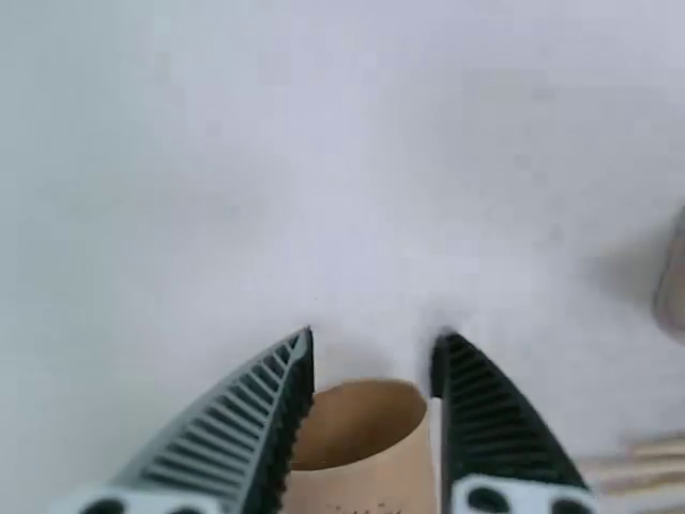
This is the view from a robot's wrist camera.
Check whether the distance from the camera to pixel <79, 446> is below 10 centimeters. No.
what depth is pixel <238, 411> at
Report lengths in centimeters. Close to 9.8 centimeters.
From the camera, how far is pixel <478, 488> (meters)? About 0.077 meters from the camera.
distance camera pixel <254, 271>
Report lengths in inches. Estimated at 9.3 inches.
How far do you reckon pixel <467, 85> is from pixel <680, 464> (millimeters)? ~193 millimeters
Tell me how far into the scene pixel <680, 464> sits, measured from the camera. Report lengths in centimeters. Depth: 21.1 centimeters.
